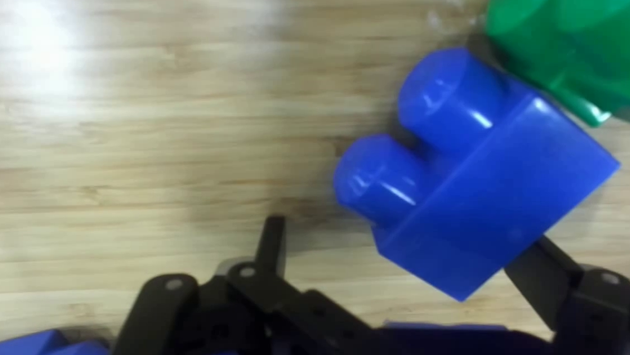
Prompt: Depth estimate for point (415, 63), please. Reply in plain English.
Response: Approximately 5.1 in.

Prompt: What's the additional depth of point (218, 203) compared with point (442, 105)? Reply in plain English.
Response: My estimate is 1.8 in.

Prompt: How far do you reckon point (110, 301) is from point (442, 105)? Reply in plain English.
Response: Close to 6.2 in.

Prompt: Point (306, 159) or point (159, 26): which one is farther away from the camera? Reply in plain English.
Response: It's point (306, 159).

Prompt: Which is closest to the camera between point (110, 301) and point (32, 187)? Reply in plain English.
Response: Point (32, 187) is closer.

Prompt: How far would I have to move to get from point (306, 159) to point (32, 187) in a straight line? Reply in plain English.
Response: Roughly 3.9 in in a straight line.

